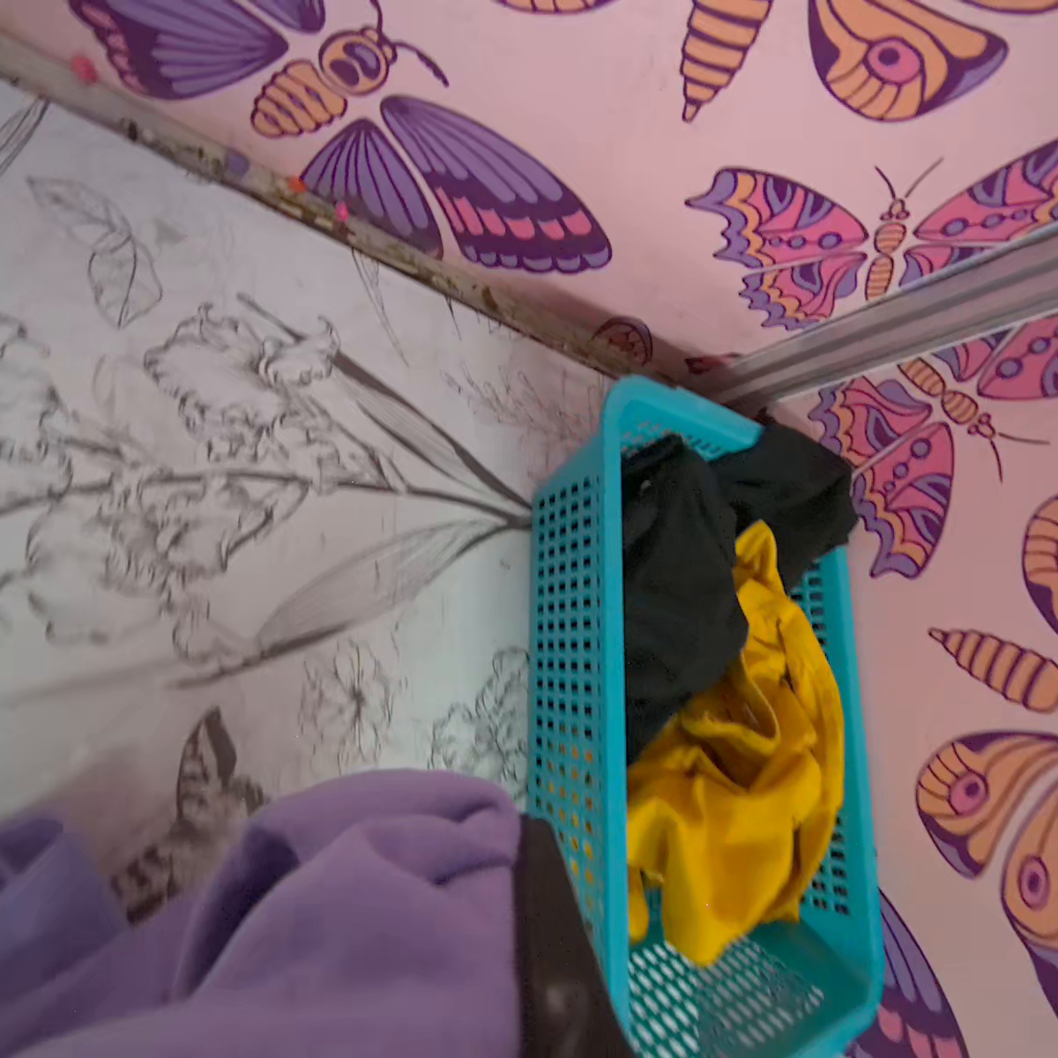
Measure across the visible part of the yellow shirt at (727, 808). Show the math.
Real size ≈ 20.4 cm
Edge pixels: (670, 942), (809, 622)
Size in the image = √((809 - 670)² + (942 - 622)²) = 349 px
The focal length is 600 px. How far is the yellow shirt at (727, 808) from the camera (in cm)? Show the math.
Depth = focal length · real size / size in the image = 600 · 20.4 / 349 = 35.1 cm
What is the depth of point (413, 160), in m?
0.341
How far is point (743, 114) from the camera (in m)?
0.309
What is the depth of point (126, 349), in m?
0.273
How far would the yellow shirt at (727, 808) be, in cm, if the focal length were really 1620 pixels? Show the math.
Depth = focal length · real size / size in the image = 1620 · 20.4 / 349 = 94.7 cm
